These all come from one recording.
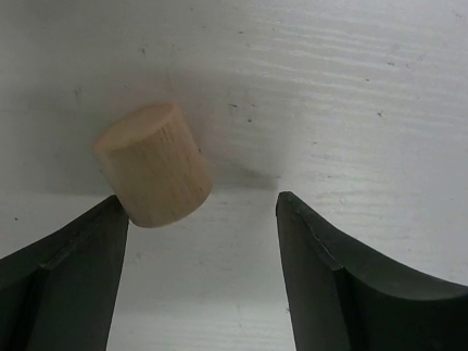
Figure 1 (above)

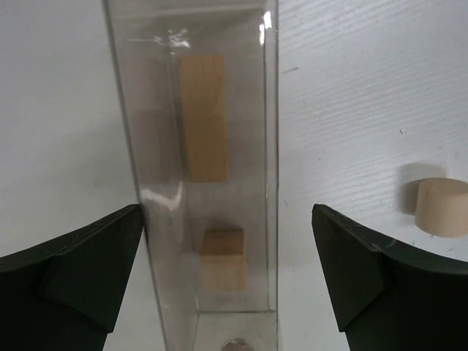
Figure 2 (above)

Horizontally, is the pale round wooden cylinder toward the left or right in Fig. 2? Right
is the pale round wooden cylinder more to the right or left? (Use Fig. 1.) Left
